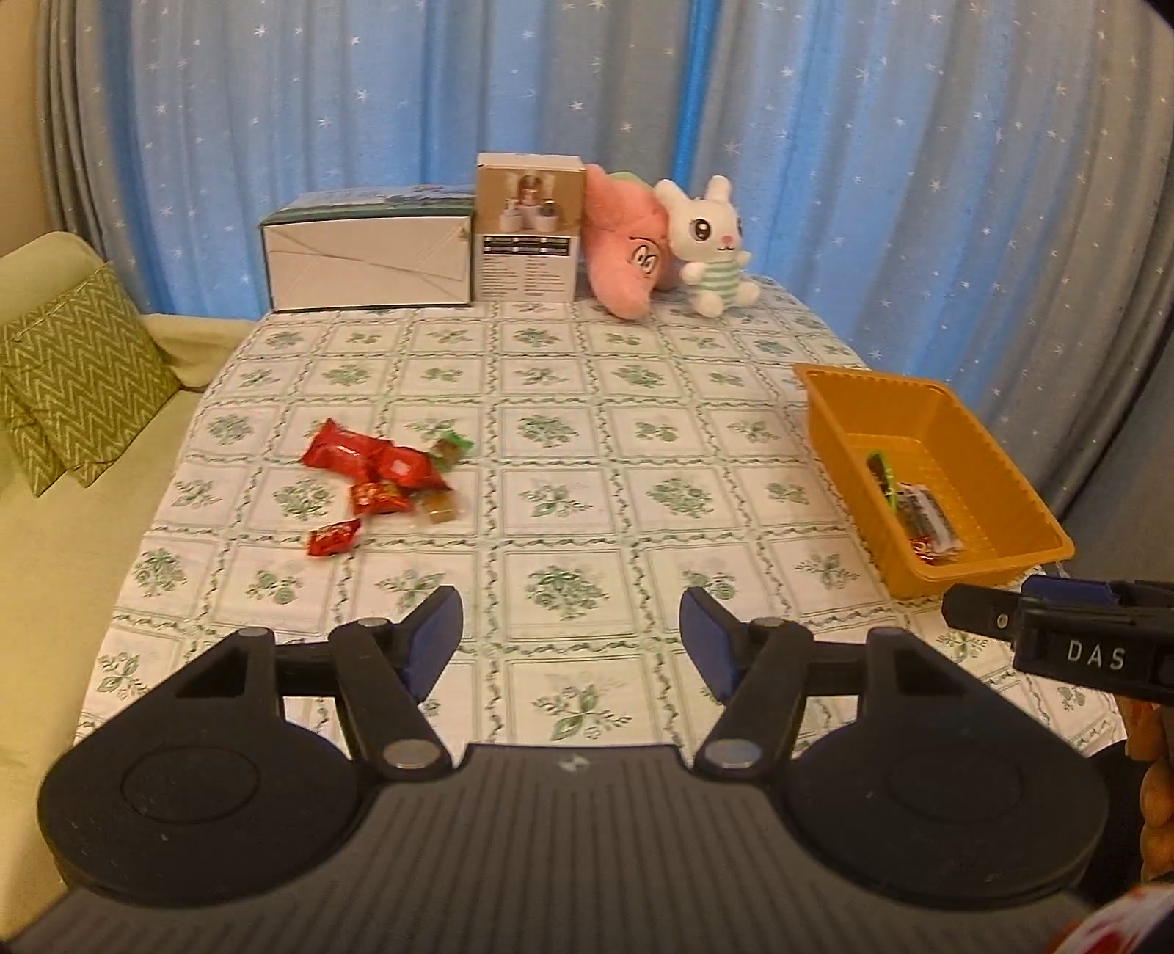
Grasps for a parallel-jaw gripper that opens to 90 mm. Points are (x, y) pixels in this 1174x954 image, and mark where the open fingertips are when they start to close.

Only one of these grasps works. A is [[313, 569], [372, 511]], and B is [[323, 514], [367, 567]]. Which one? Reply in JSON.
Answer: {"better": "B", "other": "blocked"}

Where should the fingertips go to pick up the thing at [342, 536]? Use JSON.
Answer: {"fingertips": [[279, 552], [393, 527]]}

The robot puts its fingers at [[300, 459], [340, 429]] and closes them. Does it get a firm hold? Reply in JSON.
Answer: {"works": false, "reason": "off_balance"}

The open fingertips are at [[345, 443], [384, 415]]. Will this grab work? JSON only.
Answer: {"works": false, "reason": "finger_hits_object"}

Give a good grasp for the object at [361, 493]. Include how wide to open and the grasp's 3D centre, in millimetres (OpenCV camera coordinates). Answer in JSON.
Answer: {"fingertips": [[336, 481], [395, 443]], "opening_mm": 64, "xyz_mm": [-168, -2, 427]}

